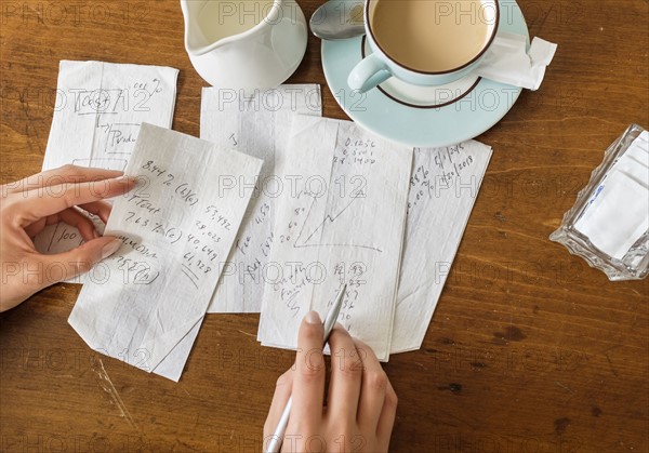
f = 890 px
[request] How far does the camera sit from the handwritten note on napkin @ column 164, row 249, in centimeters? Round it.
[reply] 62 cm or so.
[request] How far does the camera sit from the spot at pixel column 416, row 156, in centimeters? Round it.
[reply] 62 cm or so.
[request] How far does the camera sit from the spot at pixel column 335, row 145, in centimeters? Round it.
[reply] 62 cm or so.
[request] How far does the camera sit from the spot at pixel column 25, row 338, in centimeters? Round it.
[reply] 61 cm or so.
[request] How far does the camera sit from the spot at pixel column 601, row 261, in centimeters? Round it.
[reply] 59 cm or so.
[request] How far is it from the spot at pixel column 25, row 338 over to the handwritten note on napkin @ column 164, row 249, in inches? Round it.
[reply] roughly 4 in
